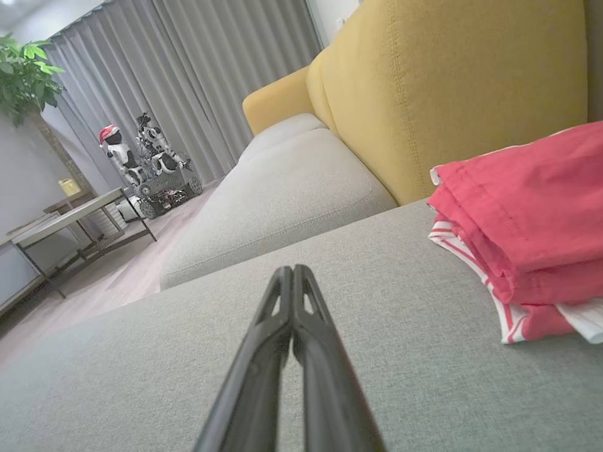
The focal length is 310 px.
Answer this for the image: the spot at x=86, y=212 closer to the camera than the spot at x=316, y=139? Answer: nope
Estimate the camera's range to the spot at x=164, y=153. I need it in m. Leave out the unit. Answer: 3.28
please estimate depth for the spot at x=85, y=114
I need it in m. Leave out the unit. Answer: 3.49
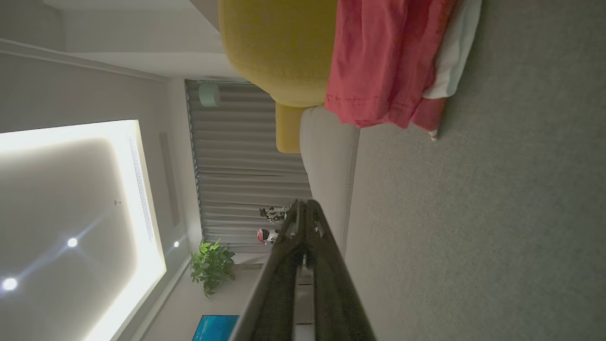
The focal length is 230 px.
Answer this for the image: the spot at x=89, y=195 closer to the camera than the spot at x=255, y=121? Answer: yep
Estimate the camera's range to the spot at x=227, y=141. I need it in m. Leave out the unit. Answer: 3.77
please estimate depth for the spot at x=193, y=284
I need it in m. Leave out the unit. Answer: 3.49
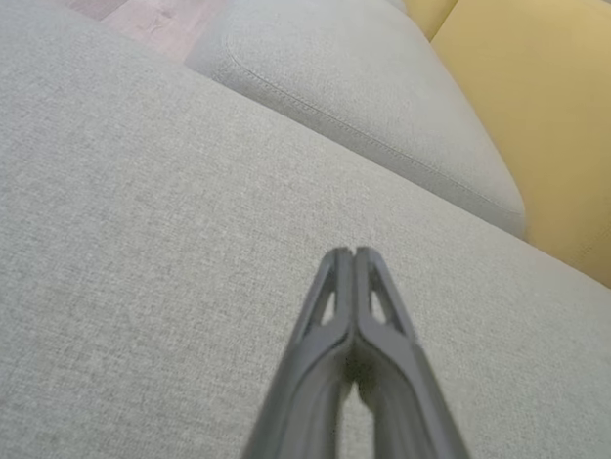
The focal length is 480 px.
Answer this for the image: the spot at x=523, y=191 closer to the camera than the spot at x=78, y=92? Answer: nope
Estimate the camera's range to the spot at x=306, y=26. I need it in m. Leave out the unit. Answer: 0.74
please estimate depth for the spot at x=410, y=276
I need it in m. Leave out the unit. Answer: 0.33
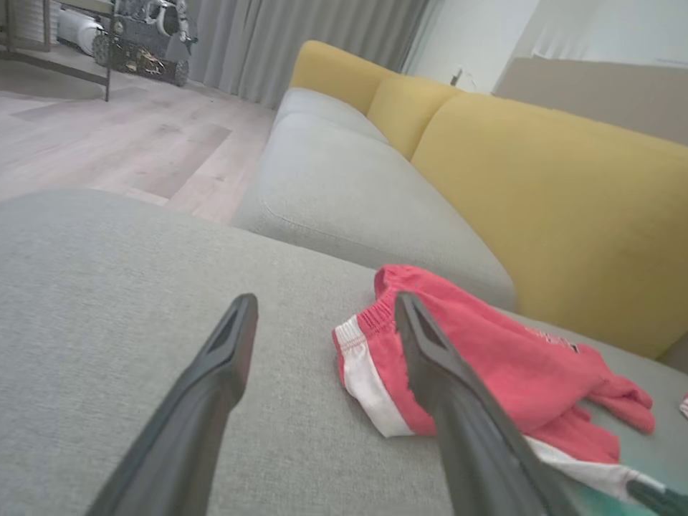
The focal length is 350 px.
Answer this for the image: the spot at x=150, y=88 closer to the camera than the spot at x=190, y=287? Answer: nope
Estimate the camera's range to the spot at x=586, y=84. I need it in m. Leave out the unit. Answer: 1.21
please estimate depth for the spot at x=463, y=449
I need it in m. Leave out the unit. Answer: 0.06
